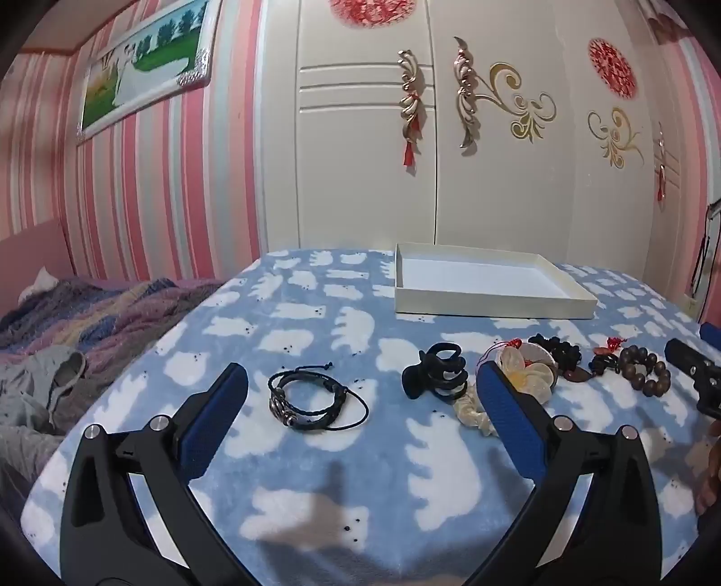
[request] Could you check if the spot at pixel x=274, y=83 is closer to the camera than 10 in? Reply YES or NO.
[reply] NO
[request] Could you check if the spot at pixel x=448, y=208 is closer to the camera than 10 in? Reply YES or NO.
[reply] NO
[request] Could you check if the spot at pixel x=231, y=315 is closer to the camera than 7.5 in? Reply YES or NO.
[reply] NO
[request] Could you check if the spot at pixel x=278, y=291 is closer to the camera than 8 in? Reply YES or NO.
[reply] NO
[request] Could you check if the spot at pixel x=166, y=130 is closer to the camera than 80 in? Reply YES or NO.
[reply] YES
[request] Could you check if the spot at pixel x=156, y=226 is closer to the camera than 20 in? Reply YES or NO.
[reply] NO
